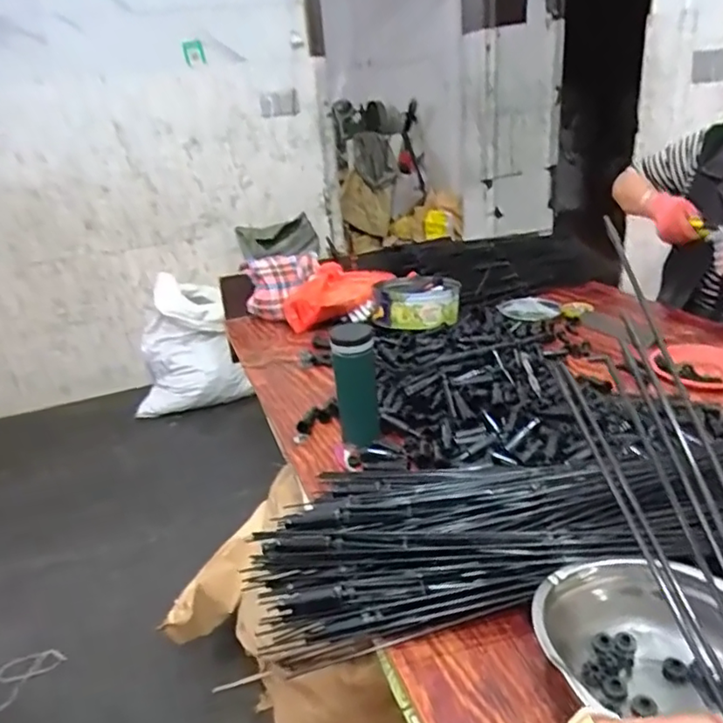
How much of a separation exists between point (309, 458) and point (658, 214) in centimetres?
109.1

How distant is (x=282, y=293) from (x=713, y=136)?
3.784ft

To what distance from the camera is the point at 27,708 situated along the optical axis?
1.485 meters

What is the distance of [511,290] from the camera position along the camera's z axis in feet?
4.879

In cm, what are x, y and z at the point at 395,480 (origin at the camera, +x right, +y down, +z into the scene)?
(4.5, 15.6, 76.5)

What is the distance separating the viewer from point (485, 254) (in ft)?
5.397

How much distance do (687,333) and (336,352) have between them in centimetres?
85.6

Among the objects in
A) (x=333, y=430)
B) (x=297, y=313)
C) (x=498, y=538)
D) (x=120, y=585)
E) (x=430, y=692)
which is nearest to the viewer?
(x=430, y=692)

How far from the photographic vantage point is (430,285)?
134.7 cm

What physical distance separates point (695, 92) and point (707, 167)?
3.864 ft

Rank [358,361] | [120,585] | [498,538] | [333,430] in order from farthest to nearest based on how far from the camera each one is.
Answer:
[120,585] > [333,430] > [358,361] > [498,538]

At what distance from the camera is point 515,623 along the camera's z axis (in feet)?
1.874

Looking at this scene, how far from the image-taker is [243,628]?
1.221 m

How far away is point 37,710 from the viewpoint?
4.850 feet

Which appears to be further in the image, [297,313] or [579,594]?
[297,313]

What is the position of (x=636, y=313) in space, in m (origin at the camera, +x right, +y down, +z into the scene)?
(0.651, -0.115, 1.384)

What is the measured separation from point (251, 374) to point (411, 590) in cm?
73.0

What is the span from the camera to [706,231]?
4.206 feet

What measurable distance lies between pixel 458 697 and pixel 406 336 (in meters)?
0.780

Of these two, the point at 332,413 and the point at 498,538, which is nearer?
the point at 498,538

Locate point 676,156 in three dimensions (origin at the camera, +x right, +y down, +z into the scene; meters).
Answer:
(0.816, -0.531, 1.511)

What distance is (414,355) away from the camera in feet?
3.636

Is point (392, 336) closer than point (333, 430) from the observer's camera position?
No
